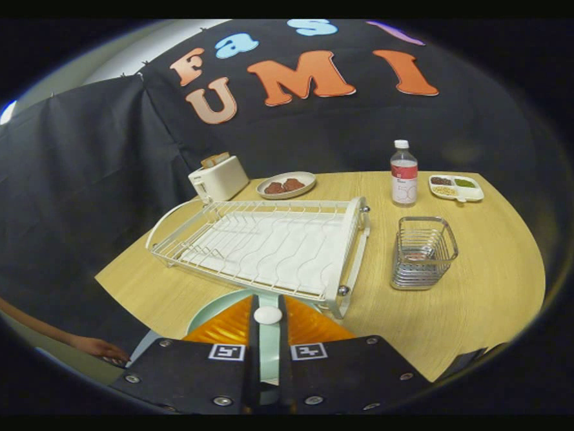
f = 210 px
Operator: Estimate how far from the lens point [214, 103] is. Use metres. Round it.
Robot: 0.72 metres
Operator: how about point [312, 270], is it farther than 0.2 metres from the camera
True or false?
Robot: true
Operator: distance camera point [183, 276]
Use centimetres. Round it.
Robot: 43 centimetres
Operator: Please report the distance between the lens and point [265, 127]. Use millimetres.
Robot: 728 millimetres
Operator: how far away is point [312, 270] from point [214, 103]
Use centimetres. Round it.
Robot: 81 centimetres
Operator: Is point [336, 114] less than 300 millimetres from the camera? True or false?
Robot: false
